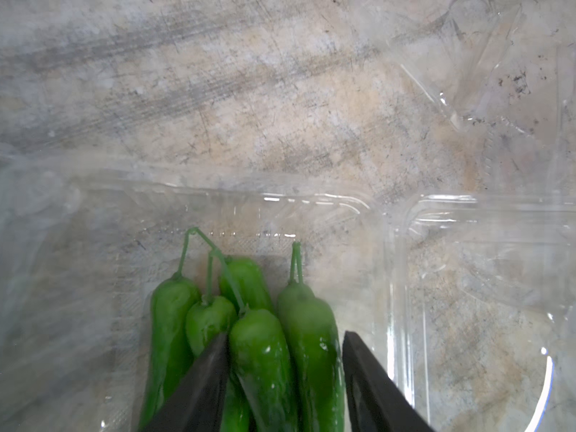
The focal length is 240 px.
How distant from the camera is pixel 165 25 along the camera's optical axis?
0.137 m

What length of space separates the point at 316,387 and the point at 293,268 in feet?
0.196

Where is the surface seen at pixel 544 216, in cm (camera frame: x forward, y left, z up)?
(20.8, -22.0, 0.0)

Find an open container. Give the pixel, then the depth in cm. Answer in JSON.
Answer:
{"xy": [318, 202], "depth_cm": 15.1}

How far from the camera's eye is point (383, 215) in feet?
0.534

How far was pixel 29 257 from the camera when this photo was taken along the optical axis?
0.109 meters

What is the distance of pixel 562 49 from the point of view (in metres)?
0.246

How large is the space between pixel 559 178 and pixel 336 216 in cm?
22.9

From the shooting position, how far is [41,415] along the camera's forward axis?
0.105 m

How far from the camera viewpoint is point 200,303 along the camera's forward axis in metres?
0.104

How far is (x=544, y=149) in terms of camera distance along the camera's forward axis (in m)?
0.219

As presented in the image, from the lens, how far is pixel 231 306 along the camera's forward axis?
0.344 ft

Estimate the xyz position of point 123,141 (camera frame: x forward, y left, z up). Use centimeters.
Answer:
(12.5, 8.5, 3.6)

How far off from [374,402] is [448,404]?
0.144m

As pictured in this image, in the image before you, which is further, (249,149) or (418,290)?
(418,290)

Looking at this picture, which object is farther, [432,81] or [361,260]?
[432,81]

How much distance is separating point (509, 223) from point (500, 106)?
0.096 metres

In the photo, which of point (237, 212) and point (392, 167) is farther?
point (392, 167)
